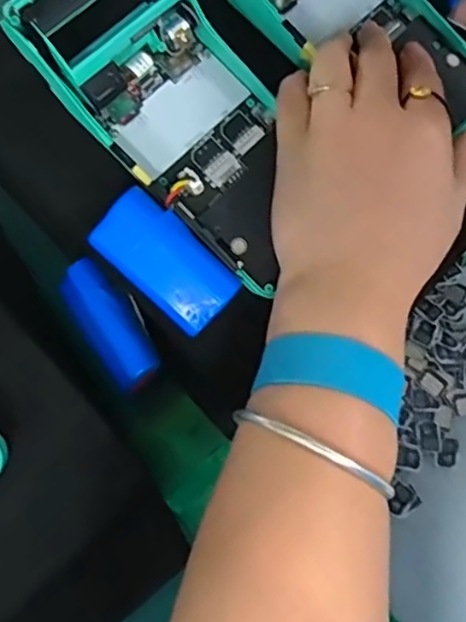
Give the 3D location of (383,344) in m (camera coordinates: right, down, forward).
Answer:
(0.062, 0.013, 0.245)

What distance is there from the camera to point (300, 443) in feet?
0.69

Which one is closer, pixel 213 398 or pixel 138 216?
pixel 138 216

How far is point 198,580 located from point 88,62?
0.654 feet

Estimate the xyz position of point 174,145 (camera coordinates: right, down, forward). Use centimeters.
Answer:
(-2.9, -8.1, 28.4)

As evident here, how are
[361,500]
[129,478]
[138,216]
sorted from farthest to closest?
[129,478] → [138,216] → [361,500]

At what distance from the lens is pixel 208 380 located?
302 mm

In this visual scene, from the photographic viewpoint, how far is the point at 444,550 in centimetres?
30.0

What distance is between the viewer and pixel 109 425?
0.29 metres

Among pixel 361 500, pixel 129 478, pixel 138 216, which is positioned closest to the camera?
pixel 361 500

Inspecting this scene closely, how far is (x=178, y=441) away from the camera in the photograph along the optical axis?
0.31m

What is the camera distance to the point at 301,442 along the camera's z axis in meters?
0.21

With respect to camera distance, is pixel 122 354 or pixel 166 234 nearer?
pixel 166 234

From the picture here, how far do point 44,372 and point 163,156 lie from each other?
0.11m

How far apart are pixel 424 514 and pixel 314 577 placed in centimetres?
13.0

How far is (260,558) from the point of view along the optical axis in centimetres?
19.8

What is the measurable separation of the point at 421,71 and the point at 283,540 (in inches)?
8.29

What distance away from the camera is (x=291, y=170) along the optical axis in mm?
257

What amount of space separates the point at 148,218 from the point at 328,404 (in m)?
0.12

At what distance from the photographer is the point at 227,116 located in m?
0.29

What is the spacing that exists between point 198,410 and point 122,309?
0.06 metres

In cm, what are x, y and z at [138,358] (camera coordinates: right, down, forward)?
(-4.5, 2.1, 30.0)

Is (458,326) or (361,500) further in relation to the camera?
(458,326)
